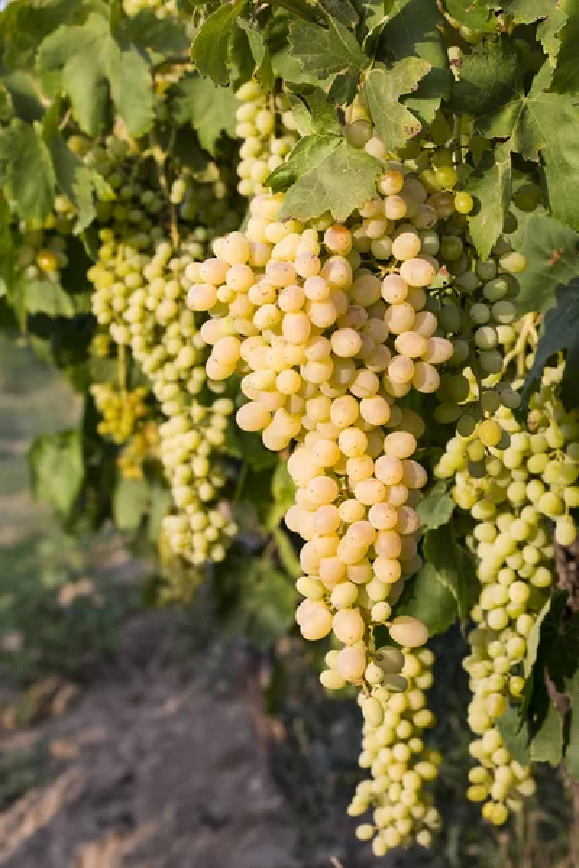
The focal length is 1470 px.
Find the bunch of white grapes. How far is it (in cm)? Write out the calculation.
Location: (332, 404)
Opposite edges: (280, 196), (375, 721)
Apparent size = sqrt((375 - 280)**2 + (721 - 196)**2) = 534 px
Actual size ~ 30.0 cm
Distance = focal length * actual size / apparent size = 1470 * 30.0 / 534 = 82.6 cm
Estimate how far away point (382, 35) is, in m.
0.872
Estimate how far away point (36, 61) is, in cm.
112.6
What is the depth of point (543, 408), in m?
0.995
